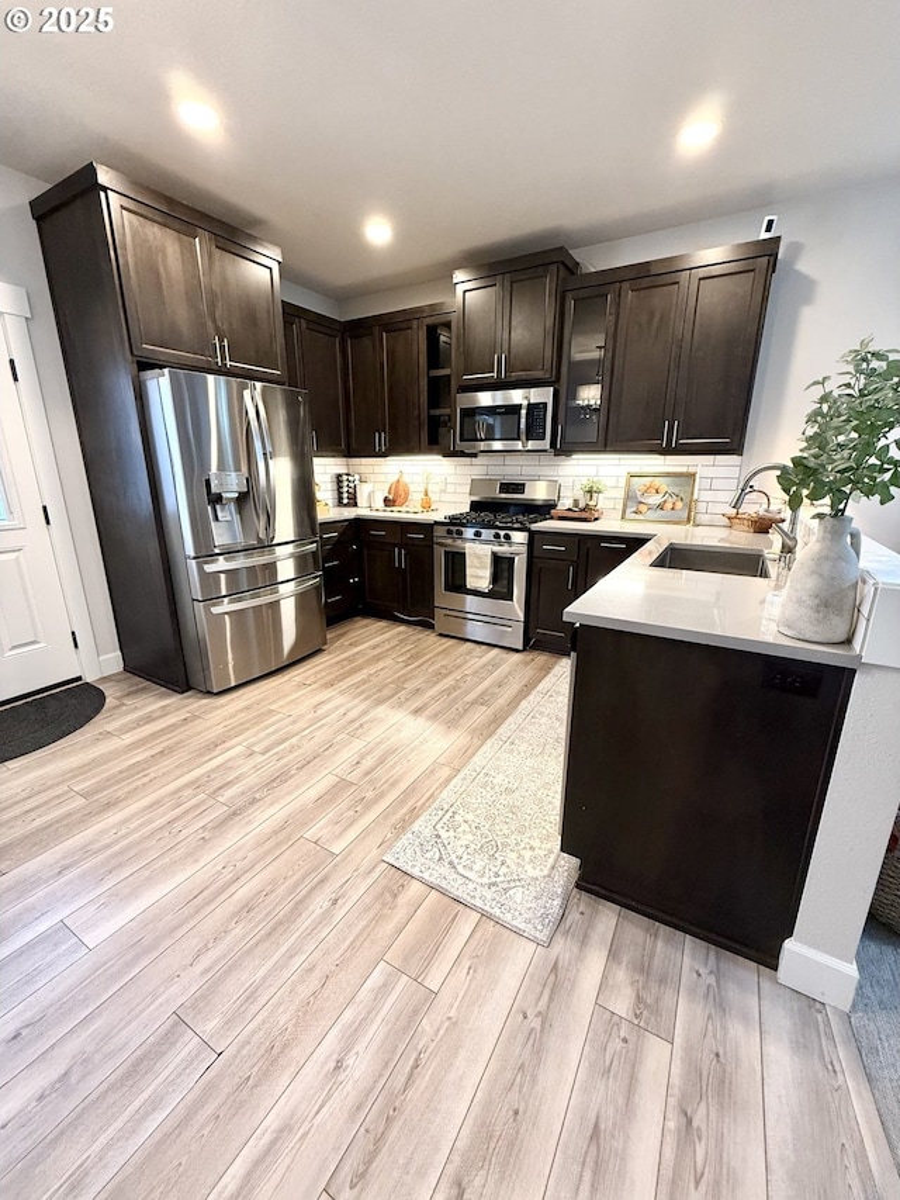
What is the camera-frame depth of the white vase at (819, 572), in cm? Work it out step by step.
Opposite edges: (833, 516), (812, 644)
Actual span parallel to the image plane ≈ 30.1 cm
Apparent span = √((833 − 812)² + (644 − 516)²) = 130 px
Focal length ≈ 480 px
Distance = focal length × actual span ÷ apparent span = 480 × 30.1 ÷ 130 = 111.1 cm
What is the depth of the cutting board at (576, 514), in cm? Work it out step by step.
Opposite edges: (550, 514), (601, 514)
Actual span parallel to the image plane ≈ 37.1 cm
Apparent span = 601 − 550 = 51 px
Distance = focal length × actual span ÷ apparent span = 480 × 37.1 ÷ 51 = 349.2 cm
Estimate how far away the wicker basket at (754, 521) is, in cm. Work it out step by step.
Opposite edges: (727, 522), (783, 522)
Actual span parallel to the image plane ≈ 32.8 cm
Apparent span = 783 − 727 = 56 px
Distance = focal length × actual span ÷ apparent span = 480 × 32.8 ÷ 56 = 281.1 cm
